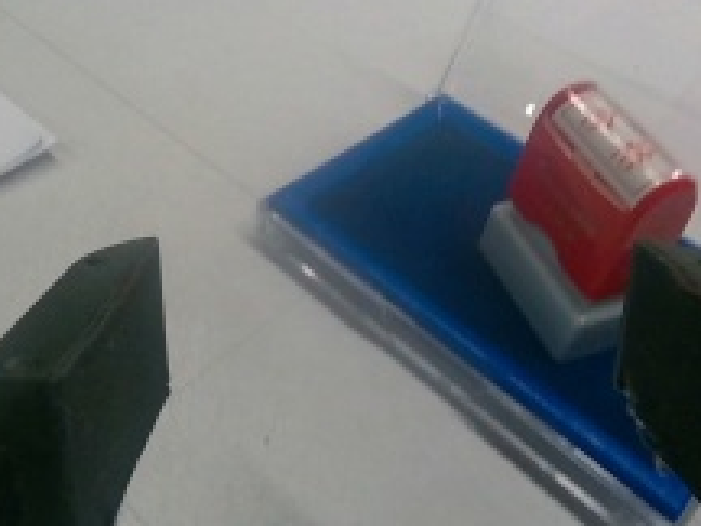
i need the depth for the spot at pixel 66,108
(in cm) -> 25.2 centimeters, roughly.
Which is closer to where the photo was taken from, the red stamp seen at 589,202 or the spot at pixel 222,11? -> That would be the red stamp seen at 589,202.
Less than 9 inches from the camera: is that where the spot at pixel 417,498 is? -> yes
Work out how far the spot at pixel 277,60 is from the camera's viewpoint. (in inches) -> About 11.3 inches.
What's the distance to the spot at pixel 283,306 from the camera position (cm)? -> Close to 20.2 centimeters.
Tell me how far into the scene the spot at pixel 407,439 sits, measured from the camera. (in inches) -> I'd say 7.0 inches.
